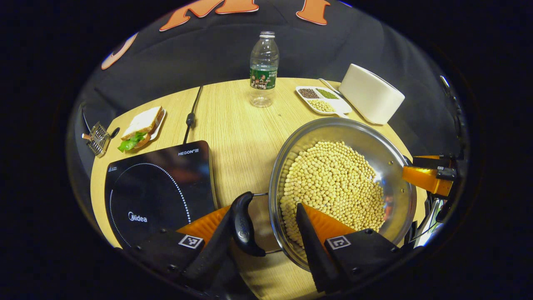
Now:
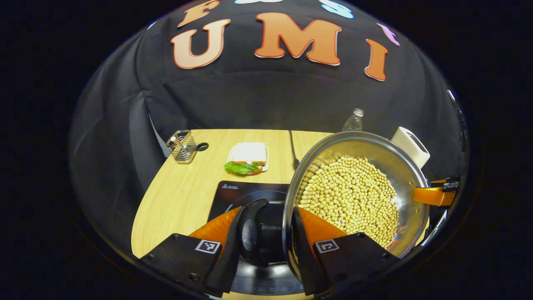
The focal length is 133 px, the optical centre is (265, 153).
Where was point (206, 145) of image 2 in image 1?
[118, 129]
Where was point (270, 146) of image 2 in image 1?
[172, 109]
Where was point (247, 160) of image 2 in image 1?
[133, 132]
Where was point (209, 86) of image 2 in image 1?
[119, 71]
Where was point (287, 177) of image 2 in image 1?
[179, 138]
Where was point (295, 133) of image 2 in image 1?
[205, 88]
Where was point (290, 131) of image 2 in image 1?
[201, 87]
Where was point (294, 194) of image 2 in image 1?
moved
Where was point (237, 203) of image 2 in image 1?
[118, 186]
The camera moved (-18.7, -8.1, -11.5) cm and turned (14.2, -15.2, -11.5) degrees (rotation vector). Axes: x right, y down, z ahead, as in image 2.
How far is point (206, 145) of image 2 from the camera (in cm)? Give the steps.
Match in image 1: (118, 129)
Lens distortion: too large to triangulate
Estimated depth ≈ 51.1 cm
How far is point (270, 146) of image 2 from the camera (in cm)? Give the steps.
Match in image 1: (172, 109)
Lens distortion: too large to triangulate
Estimated depth ≈ 52.8 cm
